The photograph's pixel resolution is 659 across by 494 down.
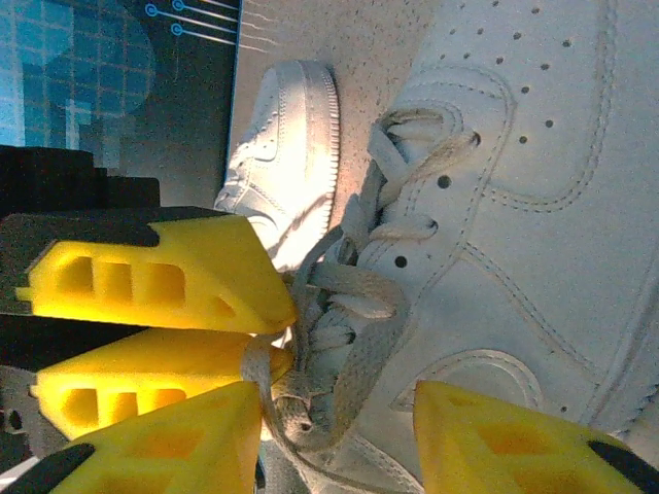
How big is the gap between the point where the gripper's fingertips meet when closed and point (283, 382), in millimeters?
22

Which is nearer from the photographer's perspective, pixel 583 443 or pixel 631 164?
pixel 583 443

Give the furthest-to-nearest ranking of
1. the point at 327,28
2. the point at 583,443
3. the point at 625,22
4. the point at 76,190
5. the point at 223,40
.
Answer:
the point at 223,40
the point at 327,28
the point at 76,190
the point at 625,22
the point at 583,443

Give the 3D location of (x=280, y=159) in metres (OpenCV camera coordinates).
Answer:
(-0.037, -0.068, 0.298)

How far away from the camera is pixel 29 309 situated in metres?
0.100

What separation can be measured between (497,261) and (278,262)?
213 mm

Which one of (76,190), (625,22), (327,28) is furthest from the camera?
(327,28)

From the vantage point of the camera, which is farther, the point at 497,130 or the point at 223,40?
the point at 223,40

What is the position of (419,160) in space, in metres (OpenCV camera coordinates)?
(0.025, -0.025, 0.112)

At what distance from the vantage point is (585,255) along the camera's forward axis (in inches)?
3.98

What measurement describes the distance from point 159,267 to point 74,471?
0.163ft

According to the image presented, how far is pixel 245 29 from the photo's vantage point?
0.604m

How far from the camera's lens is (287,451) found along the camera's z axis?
0.355 feet

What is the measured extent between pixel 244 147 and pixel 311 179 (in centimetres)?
5.5

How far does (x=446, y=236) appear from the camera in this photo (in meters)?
0.112

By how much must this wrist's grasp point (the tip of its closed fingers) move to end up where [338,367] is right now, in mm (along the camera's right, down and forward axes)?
(1, -2, 19)

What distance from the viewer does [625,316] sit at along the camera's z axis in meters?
0.101

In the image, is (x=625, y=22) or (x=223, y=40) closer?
(x=625, y=22)

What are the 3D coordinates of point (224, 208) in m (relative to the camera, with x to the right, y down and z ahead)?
(-0.080, -0.032, 0.304)

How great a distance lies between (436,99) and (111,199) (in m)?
0.114

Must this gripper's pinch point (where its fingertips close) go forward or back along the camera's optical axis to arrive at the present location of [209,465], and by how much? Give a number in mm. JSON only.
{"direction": "back", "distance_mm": 33}

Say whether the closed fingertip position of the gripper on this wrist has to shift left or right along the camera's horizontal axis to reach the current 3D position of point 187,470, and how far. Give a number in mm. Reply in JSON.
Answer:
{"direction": "left", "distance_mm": 22}

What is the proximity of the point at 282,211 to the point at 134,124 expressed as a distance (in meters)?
0.500

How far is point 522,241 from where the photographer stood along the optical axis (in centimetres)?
10.5

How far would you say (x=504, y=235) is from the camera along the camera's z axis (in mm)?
106

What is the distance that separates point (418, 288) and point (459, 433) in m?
0.051

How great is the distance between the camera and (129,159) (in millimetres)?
674
